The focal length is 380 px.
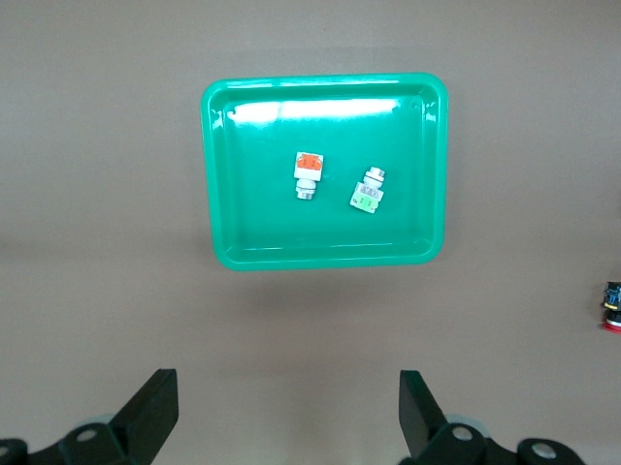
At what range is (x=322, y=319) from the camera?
59.5 cm

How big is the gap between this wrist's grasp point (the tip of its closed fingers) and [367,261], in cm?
39.2

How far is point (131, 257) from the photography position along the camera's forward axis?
56.8 cm

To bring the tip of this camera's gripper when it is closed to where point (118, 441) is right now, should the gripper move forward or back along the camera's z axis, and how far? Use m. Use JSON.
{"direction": "back", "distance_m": 0.058}

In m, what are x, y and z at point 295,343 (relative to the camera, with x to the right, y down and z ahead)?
(-0.029, 0.171, 0.603)

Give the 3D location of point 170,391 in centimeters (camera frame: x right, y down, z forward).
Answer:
(-5.5, 6.0, 14.4)

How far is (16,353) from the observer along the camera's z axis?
0.598 m

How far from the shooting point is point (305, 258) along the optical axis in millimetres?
549

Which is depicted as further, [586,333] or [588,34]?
[586,333]

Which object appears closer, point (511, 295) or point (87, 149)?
point (87, 149)

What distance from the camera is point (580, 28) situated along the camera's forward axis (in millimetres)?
510

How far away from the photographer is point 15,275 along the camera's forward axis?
0.570m

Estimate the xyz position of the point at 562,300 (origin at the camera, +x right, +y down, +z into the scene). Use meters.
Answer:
(0.398, 0.103, 0.596)

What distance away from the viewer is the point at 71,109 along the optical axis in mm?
521

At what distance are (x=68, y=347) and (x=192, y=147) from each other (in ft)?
1.252

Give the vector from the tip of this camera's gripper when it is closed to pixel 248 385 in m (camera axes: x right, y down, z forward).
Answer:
(-0.096, 0.183, 0.454)

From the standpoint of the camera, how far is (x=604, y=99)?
1.740ft

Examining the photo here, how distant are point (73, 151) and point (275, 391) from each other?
48.0 centimetres

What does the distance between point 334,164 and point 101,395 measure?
53.6 centimetres

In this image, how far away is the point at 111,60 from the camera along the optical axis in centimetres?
50.8

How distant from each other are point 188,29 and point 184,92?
8.1cm

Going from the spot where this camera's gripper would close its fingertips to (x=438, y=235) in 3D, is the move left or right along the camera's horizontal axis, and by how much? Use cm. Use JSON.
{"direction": "right", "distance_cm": 18.9}

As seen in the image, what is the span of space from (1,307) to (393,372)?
629 mm

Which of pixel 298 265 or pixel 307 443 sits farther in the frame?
pixel 307 443

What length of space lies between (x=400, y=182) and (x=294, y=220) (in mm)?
166
